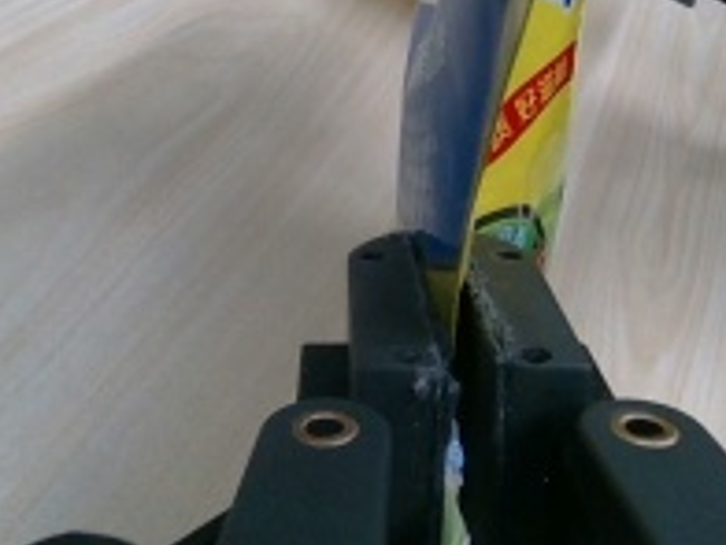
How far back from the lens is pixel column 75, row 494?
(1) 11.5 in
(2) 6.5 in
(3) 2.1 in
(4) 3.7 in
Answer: 2
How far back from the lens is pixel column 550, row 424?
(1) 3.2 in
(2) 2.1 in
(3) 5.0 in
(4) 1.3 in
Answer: 1
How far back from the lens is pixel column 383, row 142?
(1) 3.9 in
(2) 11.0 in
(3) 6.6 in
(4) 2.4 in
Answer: 2
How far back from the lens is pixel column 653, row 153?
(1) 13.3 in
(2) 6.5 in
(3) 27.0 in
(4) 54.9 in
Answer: 1
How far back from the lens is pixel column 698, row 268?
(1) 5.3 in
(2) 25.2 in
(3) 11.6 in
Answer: 3
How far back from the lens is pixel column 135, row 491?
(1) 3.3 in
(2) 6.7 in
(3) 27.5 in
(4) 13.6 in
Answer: 2
